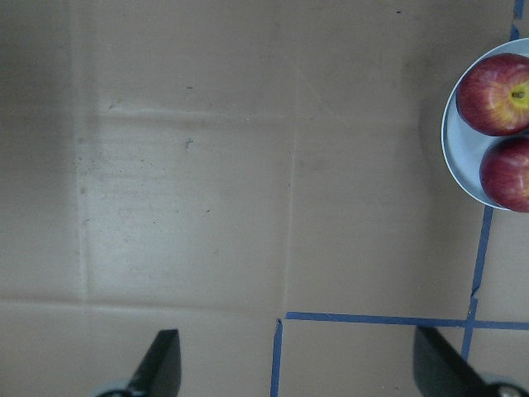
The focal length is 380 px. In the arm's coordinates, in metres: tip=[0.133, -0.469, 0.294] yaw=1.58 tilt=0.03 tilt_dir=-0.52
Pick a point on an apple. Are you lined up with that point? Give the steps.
Apple: at (493, 91)
Spot straight below the gripper: (281, 217)
Error right in the picture ≈ 0.197 m
Error up in the picture ≈ 0.129 m
Picture right, in the arm's axes = (cos(yaw), sin(yaw)) = (cos(1.58), sin(1.58)) = (-0.009, 1.000)
Picture up, in the arm's axes = (-sin(yaw), cos(yaw)) = (-1.000, -0.009)
Move = error right × picture right + error up × picture up = 0.197 × (-0.009, 1.000) + 0.129 × (-1.000, -0.009) = (-0.131, 0.196) m
Target = tip + move = (0.133, -0.469) + (-0.131, 0.196) = (0.002, -0.273) m
Length of the move = √((-0.131)² + 0.196²) = 0.236 m
Lined up (within 0.02 m)? 0.236 ≥ 0.02, so no
